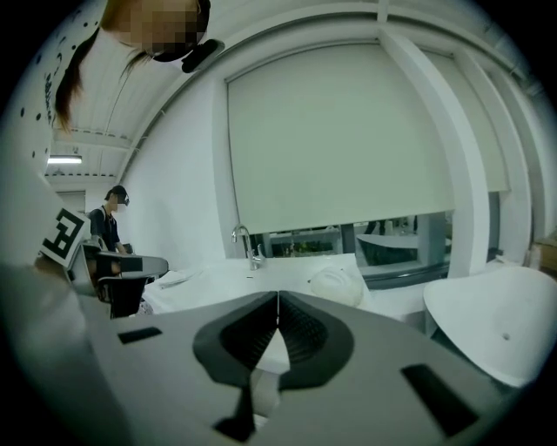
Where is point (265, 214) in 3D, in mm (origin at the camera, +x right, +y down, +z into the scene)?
(-104, -62, 885)

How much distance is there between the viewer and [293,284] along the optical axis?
1.691 ft

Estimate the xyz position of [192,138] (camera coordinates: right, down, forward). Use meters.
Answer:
(-0.716, -0.696, 0.846)

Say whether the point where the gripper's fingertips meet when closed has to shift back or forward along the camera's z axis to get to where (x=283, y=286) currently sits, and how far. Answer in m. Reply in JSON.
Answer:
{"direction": "forward", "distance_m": 0.417}

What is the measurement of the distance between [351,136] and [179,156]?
4.399ft

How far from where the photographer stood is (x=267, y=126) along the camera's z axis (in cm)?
80.8

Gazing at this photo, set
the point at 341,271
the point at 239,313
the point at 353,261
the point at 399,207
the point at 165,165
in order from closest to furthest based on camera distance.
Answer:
the point at 239,313 → the point at 341,271 → the point at 353,261 → the point at 399,207 → the point at 165,165

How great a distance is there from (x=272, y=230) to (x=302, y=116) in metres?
0.80

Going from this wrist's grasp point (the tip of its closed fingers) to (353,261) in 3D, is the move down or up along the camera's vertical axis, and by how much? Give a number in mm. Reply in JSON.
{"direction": "down", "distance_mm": 113}

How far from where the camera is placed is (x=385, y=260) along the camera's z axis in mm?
1130

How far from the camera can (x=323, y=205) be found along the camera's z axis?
0.75 m

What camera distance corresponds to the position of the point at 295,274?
1.883 feet

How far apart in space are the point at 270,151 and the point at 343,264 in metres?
0.81

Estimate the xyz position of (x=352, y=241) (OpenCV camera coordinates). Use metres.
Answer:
(0.446, 0.110, 0.743)

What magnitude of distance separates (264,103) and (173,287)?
1.37 meters

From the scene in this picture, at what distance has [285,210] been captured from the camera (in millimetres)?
829

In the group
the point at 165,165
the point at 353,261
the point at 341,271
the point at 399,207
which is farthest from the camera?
the point at 165,165

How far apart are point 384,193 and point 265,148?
0.80 meters

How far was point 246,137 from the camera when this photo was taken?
87.3 centimetres

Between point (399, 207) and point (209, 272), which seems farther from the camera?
point (209, 272)

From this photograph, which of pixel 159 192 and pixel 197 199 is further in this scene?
pixel 159 192

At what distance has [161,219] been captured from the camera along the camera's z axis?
1.11 m

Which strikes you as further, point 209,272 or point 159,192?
point 159,192

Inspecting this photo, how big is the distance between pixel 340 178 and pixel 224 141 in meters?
0.91

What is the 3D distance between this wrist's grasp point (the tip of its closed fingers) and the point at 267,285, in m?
0.51

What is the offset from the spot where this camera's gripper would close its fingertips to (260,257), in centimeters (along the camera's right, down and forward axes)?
(-9.3, 11.8, 54.5)

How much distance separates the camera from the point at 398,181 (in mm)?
579
